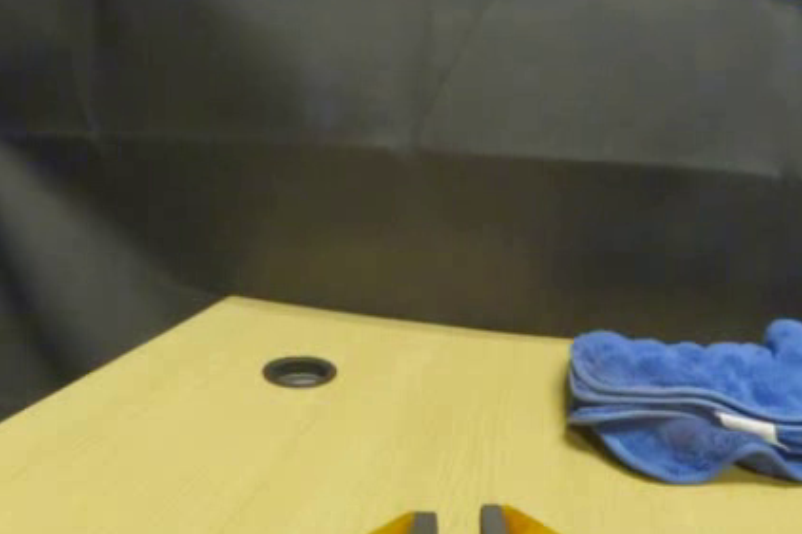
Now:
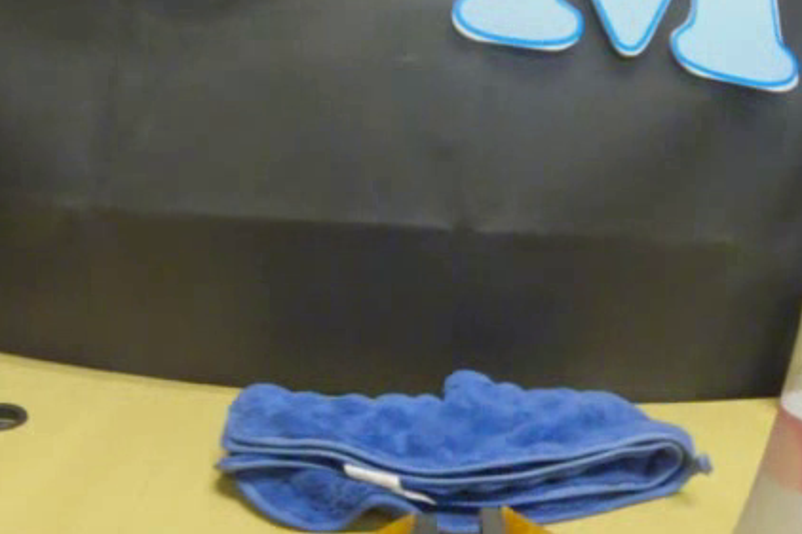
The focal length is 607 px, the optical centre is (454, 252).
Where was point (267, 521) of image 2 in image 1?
[630, 475]
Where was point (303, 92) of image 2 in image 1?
[630, 36]
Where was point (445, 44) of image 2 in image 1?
out of view
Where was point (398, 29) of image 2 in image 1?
out of view
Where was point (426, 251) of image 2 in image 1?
[755, 201]
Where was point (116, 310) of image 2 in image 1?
[429, 257]
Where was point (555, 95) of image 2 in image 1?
out of view
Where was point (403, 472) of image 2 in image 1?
[770, 419]
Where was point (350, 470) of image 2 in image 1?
[723, 418]
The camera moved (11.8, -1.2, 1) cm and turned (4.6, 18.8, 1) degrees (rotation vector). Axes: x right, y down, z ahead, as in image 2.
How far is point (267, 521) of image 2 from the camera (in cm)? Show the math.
Match in image 1: (630, 475)
Lens distortion: too large to triangulate
Estimated depth ≈ 34.4 cm
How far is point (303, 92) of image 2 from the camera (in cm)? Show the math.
Match in image 1: (630, 36)
Lens distortion: too large to triangulate
Estimated depth ≈ 51.2 cm
